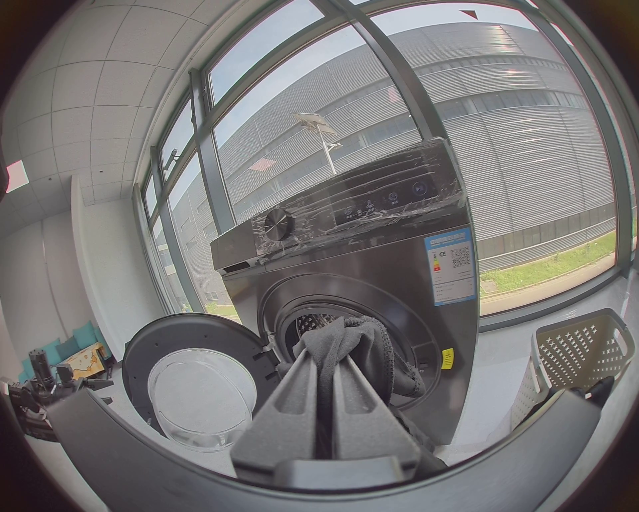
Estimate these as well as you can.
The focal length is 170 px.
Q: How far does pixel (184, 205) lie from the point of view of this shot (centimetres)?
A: Looks like 177.3 centimetres.
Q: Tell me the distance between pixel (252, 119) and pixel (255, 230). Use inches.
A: About 50.2 inches, straight-line.
